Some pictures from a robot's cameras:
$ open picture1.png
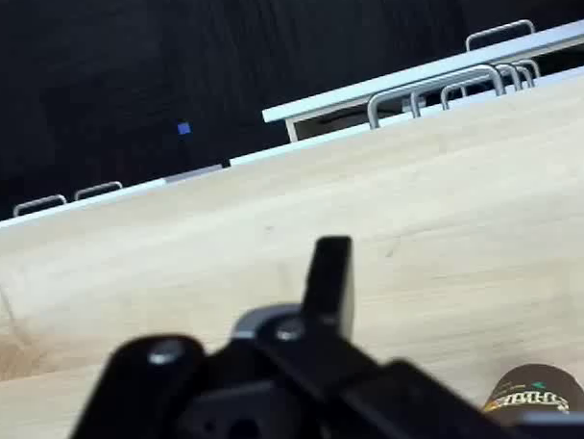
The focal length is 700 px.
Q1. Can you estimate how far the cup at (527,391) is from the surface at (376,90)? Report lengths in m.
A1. about 0.791 m

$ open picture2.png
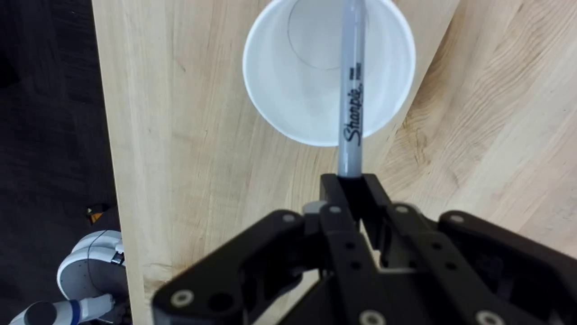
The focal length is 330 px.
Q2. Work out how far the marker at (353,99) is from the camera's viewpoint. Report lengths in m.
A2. about 0.157 m

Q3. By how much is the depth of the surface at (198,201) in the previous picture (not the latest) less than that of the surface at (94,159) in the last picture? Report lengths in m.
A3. 1.106 m

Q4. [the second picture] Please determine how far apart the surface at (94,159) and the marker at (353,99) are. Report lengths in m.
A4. about 1.729 m

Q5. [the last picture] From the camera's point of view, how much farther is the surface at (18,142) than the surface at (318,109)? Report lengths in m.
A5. about 1.349 m

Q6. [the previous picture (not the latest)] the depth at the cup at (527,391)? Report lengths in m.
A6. about 0.365 m

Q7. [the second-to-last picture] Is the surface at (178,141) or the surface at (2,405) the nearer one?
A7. the surface at (2,405)

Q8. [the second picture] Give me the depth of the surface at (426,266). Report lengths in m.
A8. about 0.090 m

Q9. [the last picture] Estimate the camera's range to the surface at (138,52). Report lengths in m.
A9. about 0.290 m

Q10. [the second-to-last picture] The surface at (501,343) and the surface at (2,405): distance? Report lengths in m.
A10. about 0.385 m

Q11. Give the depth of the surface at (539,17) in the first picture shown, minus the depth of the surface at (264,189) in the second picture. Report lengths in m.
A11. 0.841 m

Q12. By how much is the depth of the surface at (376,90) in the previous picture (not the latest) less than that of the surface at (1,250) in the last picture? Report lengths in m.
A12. 0.996 m

